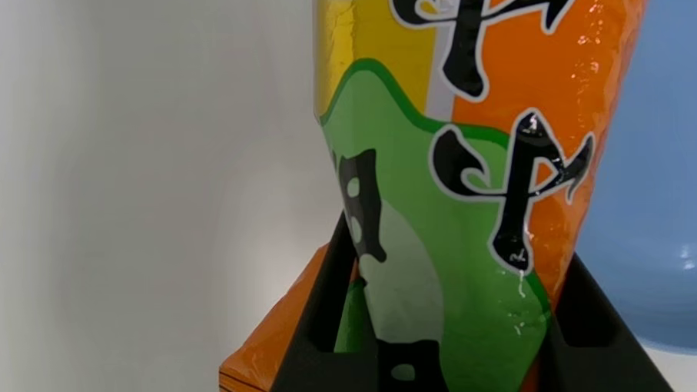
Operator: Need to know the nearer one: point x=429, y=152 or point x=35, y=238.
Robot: Point x=429, y=152.
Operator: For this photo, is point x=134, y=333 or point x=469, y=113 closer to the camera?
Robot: Point x=469, y=113.
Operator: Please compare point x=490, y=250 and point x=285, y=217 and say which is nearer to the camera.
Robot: Point x=490, y=250.
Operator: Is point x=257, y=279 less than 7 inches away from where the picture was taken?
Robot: No.
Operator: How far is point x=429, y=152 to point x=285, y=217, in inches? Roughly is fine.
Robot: 6 inches.
